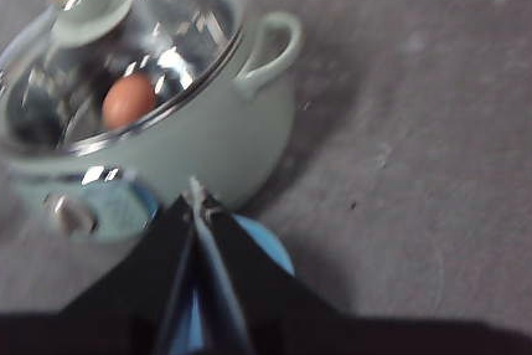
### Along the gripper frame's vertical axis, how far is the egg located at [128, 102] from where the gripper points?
10.2 centimetres down

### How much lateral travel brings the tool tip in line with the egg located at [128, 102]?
5.8 centimetres to the left

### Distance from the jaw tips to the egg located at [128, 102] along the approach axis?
32.5 centimetres

